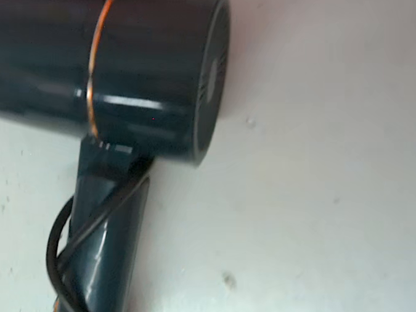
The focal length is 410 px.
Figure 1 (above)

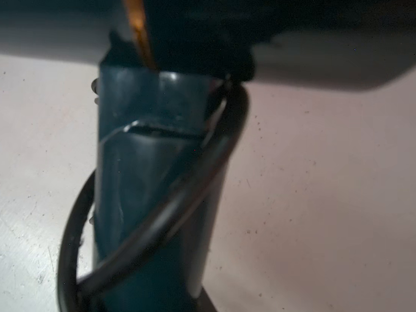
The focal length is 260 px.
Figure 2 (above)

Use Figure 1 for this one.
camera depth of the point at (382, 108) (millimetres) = 203
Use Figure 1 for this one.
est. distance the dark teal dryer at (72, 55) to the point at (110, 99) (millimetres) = 22
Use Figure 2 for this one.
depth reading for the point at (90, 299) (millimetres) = 61
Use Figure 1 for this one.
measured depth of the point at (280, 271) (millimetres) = 216
